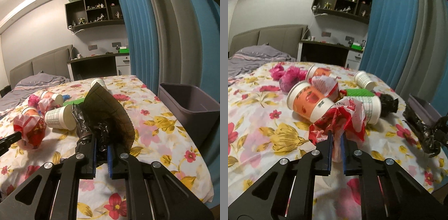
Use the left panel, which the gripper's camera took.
Depth to the white gridded cup at (60, 118), please. Use millimetres. Answer in a sentence.
Answer:
I'd estimate 226 millimetres.
Verify: the crumpled black plastic bag at (102, 135) has smaller depth from the camera than the spot at pixel (179, 75). Write 1 for yes and 0 for no.
Answer:
1
Need depth of the spot at pixel (31, 49) from the camera. Use millimetres. Tell me briefly.
Answer:
Roughly 1539 millimetres.
Distance of the spot at pixel (36, 39) from the lens in millimetres? Answer in a sentence.
Answer:
The depth is 1449 millimetres.
How much distance separates the camera from the spot at pixel (113, 90) in millimetres? Tell me briefly.
Answer:
Estimated at 478 millimetres.
What is the depth value of the spot at pixel (65, 79) in millimetres? Answer in a sentence.
Answer:
The spot at pixel (65, 79) sits about 1506 millimetres away.
Relative to the spot at pixel (18, 137), how far back does the spot at pixel (75, 44) sit in millimetres? Answer in a sentence.
Answer:
My estimate is 1517 millimetres.
